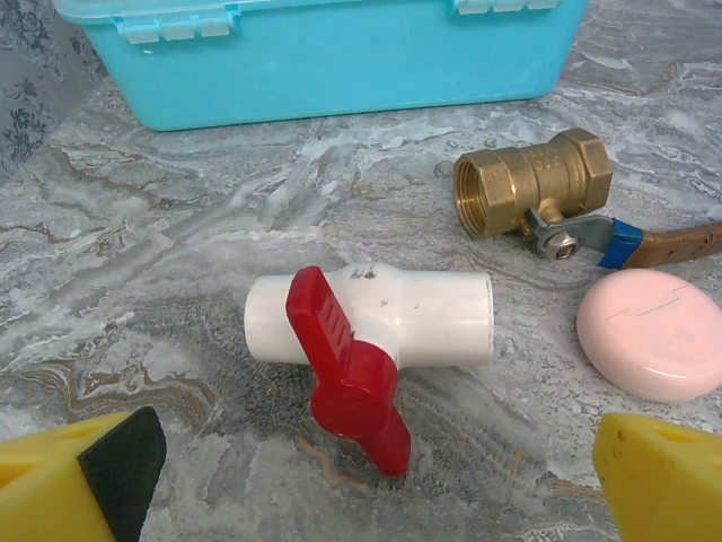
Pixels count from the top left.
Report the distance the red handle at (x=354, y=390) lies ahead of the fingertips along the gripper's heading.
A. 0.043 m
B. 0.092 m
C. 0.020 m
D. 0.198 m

C. 0.020 m

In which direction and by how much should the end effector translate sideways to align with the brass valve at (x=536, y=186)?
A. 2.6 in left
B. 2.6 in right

B. 2.6 in right

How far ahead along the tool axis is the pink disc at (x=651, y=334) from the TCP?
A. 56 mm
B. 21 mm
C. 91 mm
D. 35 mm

A. 56 mm

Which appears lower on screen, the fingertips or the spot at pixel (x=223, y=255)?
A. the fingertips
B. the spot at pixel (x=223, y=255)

A. the fingertips

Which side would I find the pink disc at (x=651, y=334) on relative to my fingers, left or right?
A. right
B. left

A. right

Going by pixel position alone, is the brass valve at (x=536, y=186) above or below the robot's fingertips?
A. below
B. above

B. above

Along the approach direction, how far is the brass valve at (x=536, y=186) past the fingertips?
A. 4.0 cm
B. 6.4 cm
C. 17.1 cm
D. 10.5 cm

D. 10.5 cm

